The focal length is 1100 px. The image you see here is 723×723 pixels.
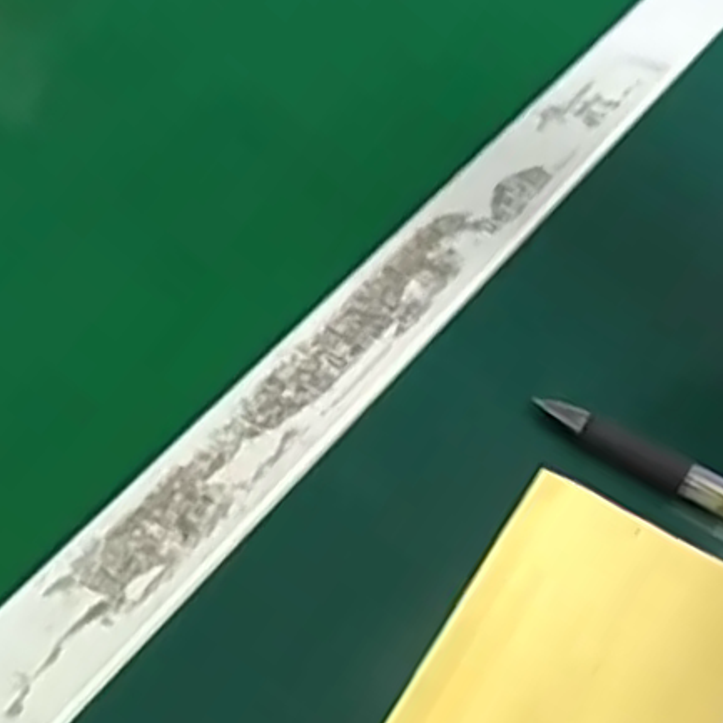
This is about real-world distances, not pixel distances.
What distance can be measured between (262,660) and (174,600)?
29.4cm

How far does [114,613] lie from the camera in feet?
1.088

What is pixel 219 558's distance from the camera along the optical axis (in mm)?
347

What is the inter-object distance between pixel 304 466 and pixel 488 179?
158 mm

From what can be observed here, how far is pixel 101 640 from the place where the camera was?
32.7 cm

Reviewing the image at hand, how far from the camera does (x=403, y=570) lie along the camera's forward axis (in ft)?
2.046

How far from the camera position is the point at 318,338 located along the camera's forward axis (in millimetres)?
399

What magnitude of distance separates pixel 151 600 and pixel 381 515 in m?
0.297

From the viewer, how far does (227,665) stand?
613 millimetres

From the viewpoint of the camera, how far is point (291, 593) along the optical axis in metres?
0.625

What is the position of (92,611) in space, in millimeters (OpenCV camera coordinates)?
(-80, 75, 332)

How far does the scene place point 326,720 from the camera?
0.614 metres

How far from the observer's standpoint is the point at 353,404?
38.1cm

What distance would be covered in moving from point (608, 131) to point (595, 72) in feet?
0.131

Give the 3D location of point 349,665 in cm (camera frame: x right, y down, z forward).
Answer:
(-0.6, 17.1, 62.1)

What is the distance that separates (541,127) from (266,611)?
314 mm

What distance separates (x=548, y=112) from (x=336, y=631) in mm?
314

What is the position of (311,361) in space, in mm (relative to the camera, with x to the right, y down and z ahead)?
(-18, 0, 393)
